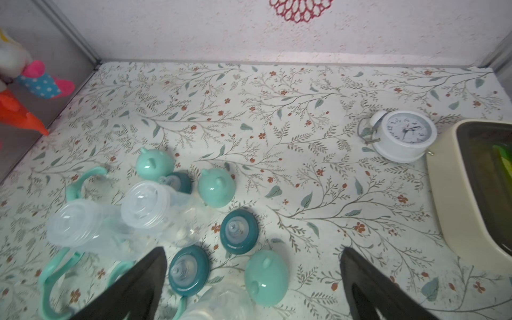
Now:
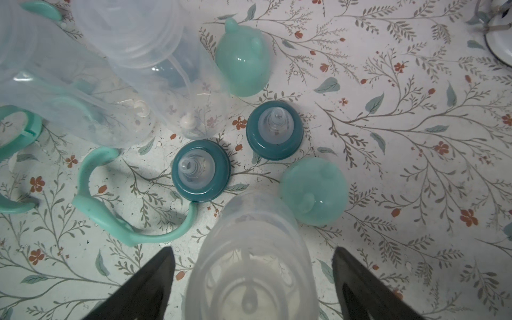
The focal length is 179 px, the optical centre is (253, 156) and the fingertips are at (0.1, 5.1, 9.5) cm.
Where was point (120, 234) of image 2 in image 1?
out of view
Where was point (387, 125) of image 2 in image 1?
[318, 215]
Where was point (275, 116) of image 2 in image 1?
[231, 227]
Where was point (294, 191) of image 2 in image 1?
[249, 280]
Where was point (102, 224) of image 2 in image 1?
out of view
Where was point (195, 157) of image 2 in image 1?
[182, 262]
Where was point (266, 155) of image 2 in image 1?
[234, 252]
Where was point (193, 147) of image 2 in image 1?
[183, 253]
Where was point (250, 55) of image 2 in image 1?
[217, 187]
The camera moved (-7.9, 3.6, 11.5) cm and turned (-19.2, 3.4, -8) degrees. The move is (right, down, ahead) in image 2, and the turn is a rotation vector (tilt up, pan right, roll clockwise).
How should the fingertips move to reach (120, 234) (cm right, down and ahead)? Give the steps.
Match in image 1: out of view, so can't triangulate
Estimated depth ≈ 15.7 cm
Right of the camera ≈ -11.7 cm
Down from the camera ≈ 6.4 cm
Offset = (right, down, depth) − fingertips = (-11.7, 6.4, 15.7) − (0.1, 5.1, 9.5) = (-11.8, 1.3, 6.2) cm
Between the fingers? no
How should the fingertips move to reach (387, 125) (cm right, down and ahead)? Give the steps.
Match in image 1: (318, 215)
Lens distortion: small
Without the rotation = (318, 215) rotated by (19.2, -3.4, 8) degrees = (299, 160)
Disparity in x = 299 − 387 = -88 px
Pixels from centre = 299 − 253 = 46 px
Depth = (focal length × move right − pixels from centre × move ahead) ÷ disparity = (179 × (-7.9) − 46 × 11.5) ÷ (-88) = (-1414.1 − 529) ÷ (-88) = -1943.1 ÷ (-88) = 22.1 cm
Right of the camera ≈ 16.6 cm
Down from the camera ≈ -3.6 cm
Offset = (right, down, depth) − fingertips = (16.6, -3.6, 22.1) − (0.1, 5.1, 9.5) = (16.5, -8.7, 12.6) cm
Between the fingers? no
